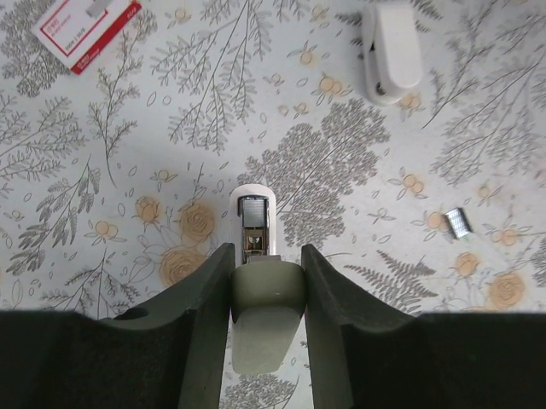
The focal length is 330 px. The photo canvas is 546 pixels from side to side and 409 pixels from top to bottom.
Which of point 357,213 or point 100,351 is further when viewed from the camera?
point 357,213

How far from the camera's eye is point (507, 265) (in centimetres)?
25.9

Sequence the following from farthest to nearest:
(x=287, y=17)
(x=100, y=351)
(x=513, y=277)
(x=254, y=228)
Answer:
(x=513, y=277) → (x=287, y=17) → (x=254, y=228) → (x=100, y=351)

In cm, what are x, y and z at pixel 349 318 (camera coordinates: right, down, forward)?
(1.6, 2.4, 7.1)

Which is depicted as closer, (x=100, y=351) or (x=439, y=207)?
(x=100, y=351)

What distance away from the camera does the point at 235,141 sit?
248 millimetres

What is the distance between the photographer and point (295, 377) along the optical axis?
269 millimetres

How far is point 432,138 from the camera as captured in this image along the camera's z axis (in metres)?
0.248

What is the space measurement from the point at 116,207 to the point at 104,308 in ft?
0.271

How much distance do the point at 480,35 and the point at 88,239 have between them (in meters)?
0.333

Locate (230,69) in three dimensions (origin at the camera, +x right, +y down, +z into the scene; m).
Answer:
(-0.032, -0.102, 0.242)

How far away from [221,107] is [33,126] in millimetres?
142

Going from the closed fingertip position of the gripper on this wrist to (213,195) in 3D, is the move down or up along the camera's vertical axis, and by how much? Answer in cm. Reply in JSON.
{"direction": "up", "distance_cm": 2.9}

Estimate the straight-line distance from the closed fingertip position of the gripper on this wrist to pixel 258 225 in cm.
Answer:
3.9

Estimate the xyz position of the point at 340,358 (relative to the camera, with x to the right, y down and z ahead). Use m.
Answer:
(0.013, 0.029, 0.063)

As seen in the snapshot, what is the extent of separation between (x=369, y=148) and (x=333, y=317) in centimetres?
19.8

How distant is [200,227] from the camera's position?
0.255 meters

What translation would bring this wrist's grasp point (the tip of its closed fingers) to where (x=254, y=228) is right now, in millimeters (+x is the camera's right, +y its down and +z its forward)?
(-8, -8, 37)

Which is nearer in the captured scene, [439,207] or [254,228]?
[254,228]

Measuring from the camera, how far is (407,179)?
251 millimetres

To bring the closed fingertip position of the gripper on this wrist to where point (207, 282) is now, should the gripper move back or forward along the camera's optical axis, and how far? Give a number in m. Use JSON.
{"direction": "back", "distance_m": 0.051}

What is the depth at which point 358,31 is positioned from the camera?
0.240m

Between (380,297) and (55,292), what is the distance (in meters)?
0.259

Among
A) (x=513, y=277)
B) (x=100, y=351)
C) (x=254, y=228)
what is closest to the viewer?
(x=100, y=351)

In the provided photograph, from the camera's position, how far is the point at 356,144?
248mm

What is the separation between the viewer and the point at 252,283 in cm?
11.5

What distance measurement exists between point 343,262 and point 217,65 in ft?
0.577
